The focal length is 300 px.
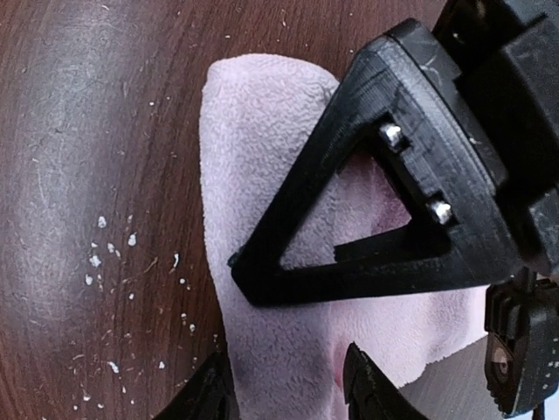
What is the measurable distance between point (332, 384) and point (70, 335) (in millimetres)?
110

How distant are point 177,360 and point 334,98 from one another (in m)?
0.12

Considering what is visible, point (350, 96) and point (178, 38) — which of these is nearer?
point (350, 96)

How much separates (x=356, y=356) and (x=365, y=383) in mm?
14

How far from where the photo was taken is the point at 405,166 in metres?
0.06

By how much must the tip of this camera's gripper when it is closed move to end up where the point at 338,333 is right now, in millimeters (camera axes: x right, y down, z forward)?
(22, -1, 25)

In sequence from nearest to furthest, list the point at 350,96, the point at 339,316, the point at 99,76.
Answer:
1. the point at 350,96
2. the point at 99,76
3. the point at 339,316

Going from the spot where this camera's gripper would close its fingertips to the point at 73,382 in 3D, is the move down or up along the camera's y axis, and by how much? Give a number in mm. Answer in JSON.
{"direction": "down", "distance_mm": 21}

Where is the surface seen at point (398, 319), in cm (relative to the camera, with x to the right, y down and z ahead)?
(5.9, 5.7, 13.7)

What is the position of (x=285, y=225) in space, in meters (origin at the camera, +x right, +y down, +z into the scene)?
(0.000, 0.005, 0.082)

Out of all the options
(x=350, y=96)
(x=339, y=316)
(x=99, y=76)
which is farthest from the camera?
(x=339, y=316)

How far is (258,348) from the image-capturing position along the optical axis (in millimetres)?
102

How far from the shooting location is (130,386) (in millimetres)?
101

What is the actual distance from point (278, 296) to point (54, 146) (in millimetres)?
96

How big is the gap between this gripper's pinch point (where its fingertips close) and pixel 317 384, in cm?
2.3

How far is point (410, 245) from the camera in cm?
7.9

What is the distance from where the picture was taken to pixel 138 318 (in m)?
0.10

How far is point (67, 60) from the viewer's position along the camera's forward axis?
0.266 ft

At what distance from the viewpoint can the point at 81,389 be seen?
0.09 metres

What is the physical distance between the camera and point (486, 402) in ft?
0.88

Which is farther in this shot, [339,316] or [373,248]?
[339,316]

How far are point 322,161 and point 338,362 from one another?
9.0 centimetres

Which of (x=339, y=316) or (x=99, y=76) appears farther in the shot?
(x=339, y=316)

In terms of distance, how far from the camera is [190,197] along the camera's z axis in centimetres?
10.7

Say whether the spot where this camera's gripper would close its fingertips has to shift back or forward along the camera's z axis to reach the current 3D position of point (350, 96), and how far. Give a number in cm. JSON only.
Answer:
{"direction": "back", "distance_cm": 2.9}

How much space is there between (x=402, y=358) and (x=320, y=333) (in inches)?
2.77

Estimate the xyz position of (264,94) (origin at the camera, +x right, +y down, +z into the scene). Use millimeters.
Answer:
(-7, -40, 98)
